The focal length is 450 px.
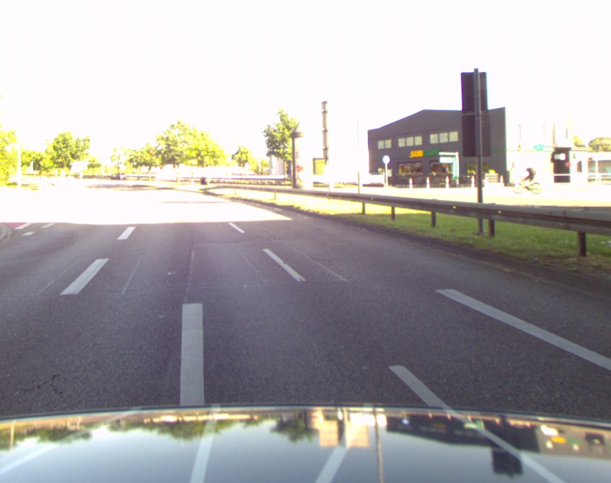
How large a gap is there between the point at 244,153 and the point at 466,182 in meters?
31.2

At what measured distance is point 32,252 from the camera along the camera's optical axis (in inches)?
406

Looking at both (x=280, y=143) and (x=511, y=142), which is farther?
(x=280, y=143)

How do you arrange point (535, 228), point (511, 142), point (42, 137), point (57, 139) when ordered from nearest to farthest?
point (535, 228) < point (511, 142) < point (57, 139) < point (42, 137)

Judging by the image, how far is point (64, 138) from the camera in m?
50.1

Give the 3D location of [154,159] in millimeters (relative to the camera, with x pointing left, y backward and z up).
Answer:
(24225, -67457, 12911)

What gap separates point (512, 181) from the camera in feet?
148

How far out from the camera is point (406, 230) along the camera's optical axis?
1180cm

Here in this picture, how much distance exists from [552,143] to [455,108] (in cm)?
927

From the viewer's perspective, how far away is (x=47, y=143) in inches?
2304

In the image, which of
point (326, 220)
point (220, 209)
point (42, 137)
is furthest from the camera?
point (42, 137)

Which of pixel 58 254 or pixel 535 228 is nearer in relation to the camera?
pixel 535 228

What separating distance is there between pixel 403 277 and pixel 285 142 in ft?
160

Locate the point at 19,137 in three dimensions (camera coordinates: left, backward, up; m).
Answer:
(37.44, -51.74, 13.33)

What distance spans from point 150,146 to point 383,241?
6418 cm

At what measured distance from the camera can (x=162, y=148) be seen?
58.1 metres

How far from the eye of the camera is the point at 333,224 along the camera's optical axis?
49.0 feet

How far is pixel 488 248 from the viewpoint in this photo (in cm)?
916

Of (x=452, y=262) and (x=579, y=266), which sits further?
(x=452, y=262)

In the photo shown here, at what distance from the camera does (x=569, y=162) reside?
48.6m

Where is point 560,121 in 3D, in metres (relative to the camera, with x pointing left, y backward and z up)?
(-24.25, -48.88, 12.10)

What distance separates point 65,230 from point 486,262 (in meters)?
13.1

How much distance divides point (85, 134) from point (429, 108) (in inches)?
1600
